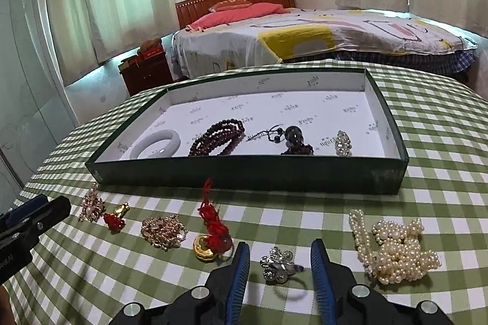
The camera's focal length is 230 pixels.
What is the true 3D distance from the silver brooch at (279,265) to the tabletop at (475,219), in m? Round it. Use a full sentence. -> As the crow flies, the silver brooch to the tabletop is 0.16 metres.
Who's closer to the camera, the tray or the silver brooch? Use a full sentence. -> Of the two, the tray and the silver brooch, the one nearest the camera is the silver brooch.
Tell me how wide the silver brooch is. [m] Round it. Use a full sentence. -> In reality, the silver brooch is 0.02 metres wide.
